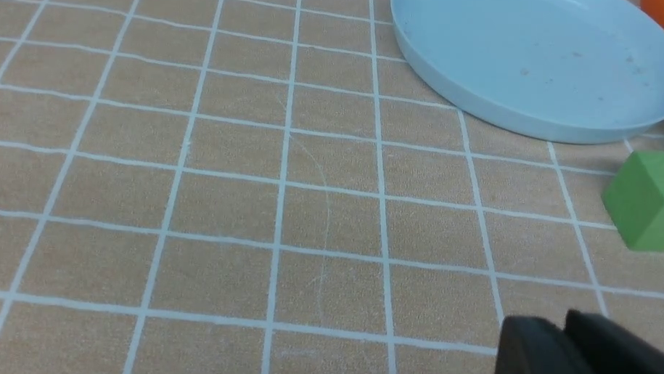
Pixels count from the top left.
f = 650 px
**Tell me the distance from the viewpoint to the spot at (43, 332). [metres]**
0.230 metres

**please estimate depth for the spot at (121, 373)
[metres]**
0.225 metres

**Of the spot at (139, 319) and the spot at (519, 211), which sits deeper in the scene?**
the spot at (519, 211)

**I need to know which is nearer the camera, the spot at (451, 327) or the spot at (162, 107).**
the spot at (451, 327)

